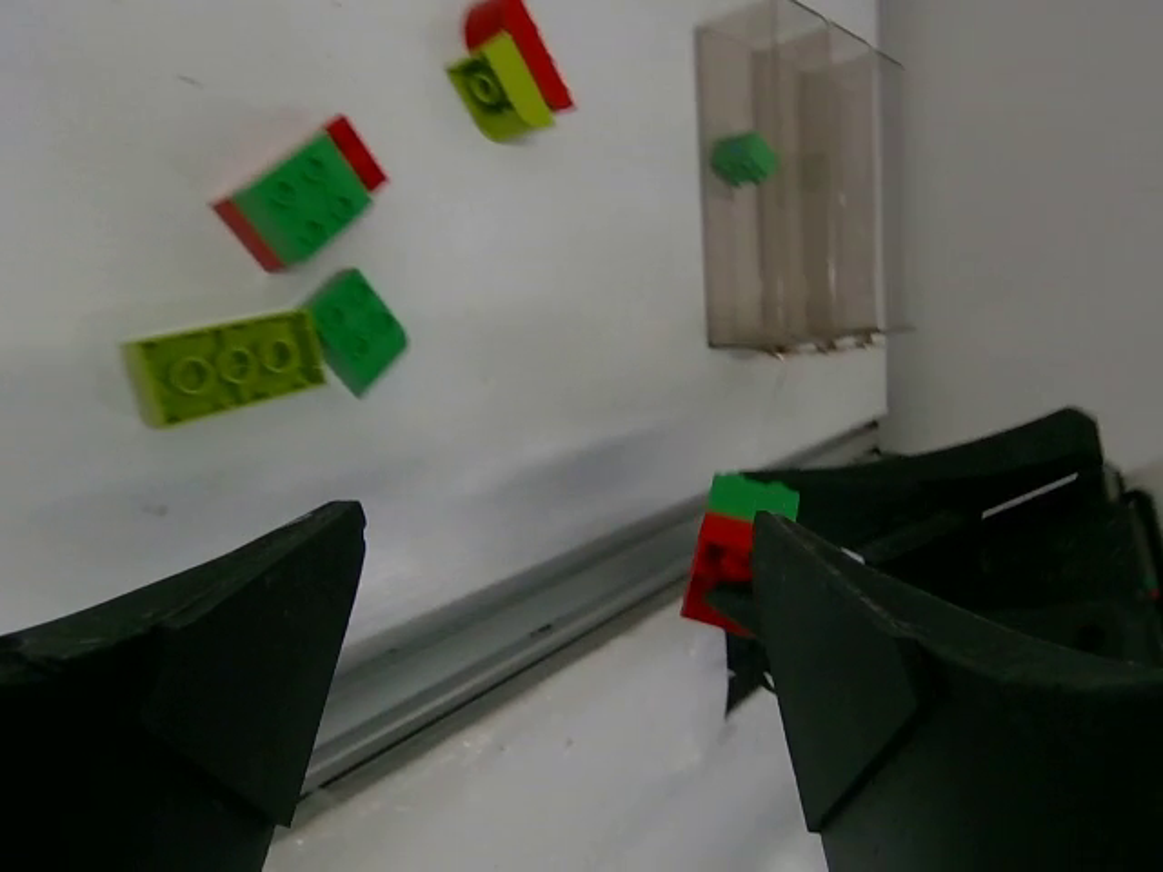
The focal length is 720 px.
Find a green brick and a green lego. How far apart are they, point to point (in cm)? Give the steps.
Green brick: at (195, 373), depth ≈ 25.4 cm
Green lego: at (360, 335), depth ≈ 29.6 cm
Offset in the image plane ≈ 5.1 cm
Depth offset = 29.6 − 25.4 = 4.2 cm
Straight-line distance = √(offset in the image plane² + depth offset²) = √(5.1² + 4.2²) = 6.6 cm
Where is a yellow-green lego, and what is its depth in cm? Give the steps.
Location: (495, 82)
Edges: (469, 112), (532, 76)
Apparent size = √((532 − 469)² + (112 − 76)²) = 73 px
True size ≈ 3.7 cm
Depth = focal length × true size ÷ apparent size = 720 × 3.7 ÷ 73 = 36.5 cm
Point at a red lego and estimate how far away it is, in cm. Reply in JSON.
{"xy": [478, 26], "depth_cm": 34.2}
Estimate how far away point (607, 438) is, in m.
0.445
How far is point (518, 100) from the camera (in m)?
0.338
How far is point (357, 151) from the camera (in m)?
0.292
